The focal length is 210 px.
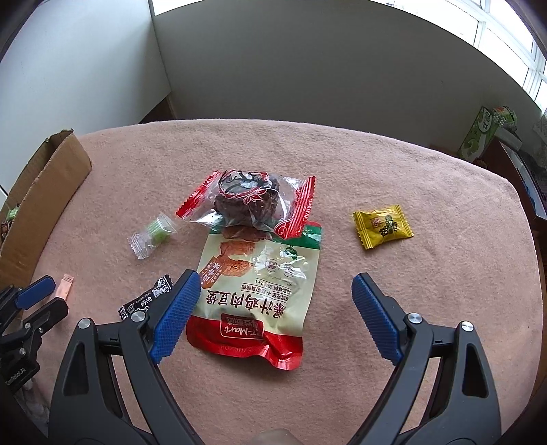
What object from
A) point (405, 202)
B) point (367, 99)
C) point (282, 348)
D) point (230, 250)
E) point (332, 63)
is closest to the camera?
point (282, 348)

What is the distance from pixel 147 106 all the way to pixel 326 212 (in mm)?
678

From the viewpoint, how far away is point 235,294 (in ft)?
0.36

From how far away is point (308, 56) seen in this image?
462mm

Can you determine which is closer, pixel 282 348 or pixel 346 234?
pixel 282 348

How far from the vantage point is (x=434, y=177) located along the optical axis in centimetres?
16.9

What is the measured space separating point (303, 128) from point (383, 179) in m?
0.10

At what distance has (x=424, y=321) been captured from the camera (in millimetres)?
62

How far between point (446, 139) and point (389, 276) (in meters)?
0.77

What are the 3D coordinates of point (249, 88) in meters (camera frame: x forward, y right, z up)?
(0.578, -0.080, 0.405)

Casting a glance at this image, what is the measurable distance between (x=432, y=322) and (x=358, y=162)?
0.15 m

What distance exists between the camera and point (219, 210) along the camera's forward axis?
0.13 meters

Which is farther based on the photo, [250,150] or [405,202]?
[250,150]

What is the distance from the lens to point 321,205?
0.15 meters

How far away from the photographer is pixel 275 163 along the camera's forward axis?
0.595ft

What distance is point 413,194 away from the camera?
15.9 cm

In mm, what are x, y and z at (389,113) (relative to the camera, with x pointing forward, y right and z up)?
(549, 372, 331)

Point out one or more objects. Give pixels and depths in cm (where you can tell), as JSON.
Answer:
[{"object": "black candy", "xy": [144, 303], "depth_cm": 10.8}, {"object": "yellow candy", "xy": [383, 226], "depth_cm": 13.4}, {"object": "dark cake", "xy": [250, 204], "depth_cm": 12.2}, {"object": "green carton", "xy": [479, 137]}, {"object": "green candy", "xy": [154, 234], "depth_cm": 13.5}]
